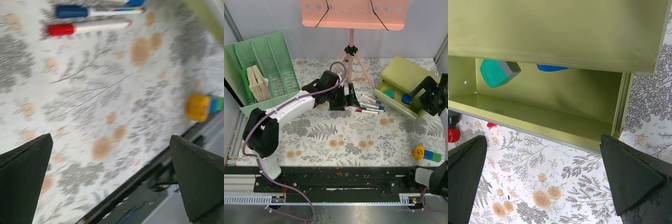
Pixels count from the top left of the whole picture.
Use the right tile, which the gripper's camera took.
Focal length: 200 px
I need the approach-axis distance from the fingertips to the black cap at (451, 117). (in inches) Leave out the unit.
8

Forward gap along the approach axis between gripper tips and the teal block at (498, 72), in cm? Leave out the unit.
14

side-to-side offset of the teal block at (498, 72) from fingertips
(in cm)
6 to the left

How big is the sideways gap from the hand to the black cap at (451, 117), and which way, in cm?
21 to the left

